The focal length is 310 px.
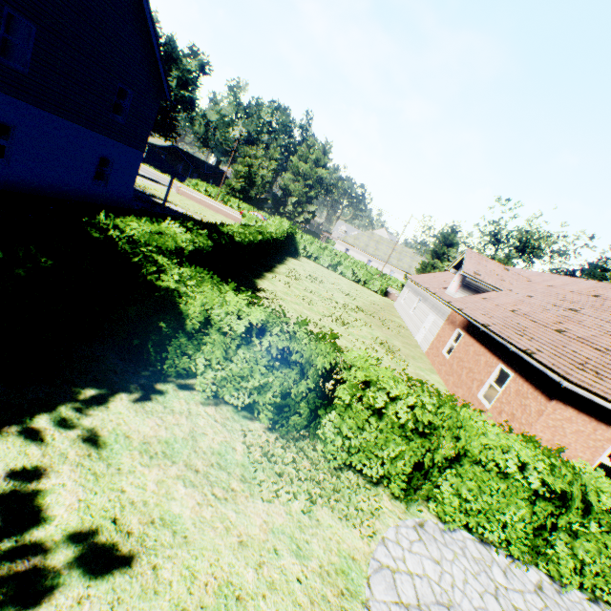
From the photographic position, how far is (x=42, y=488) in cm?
373

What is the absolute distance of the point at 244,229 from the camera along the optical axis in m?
18.0

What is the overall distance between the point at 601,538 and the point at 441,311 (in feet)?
49.5

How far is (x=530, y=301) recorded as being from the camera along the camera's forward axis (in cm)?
1552

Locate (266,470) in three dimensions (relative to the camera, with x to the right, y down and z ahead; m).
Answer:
(-0.70, 2.96, 5.50)

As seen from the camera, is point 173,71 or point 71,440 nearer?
point 71,440

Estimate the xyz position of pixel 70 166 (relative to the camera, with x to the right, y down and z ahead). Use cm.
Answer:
(-1118, -660, 1452)

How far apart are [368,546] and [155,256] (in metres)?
6.84

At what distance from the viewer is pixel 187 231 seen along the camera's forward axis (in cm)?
1061

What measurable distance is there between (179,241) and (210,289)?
3773 mm

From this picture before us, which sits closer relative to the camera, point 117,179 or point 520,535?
point 520,535

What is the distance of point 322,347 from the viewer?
5.93 meters

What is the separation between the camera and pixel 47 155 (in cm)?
1332

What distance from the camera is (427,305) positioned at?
23281 mm

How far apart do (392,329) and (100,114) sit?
2062 cm

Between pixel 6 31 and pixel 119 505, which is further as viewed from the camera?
pixel 6 31

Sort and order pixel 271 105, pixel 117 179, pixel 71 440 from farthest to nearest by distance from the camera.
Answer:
pixel 271 105 > pixel 117 179 > pixel 71 440

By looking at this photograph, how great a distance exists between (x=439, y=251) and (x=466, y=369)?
74.3ft

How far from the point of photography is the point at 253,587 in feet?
12.4

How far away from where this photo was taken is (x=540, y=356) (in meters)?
9.95

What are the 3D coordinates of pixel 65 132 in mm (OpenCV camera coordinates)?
(-10665, -7697, 13570)

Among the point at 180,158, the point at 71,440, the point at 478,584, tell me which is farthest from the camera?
the point at 180,158

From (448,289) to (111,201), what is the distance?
2219cm
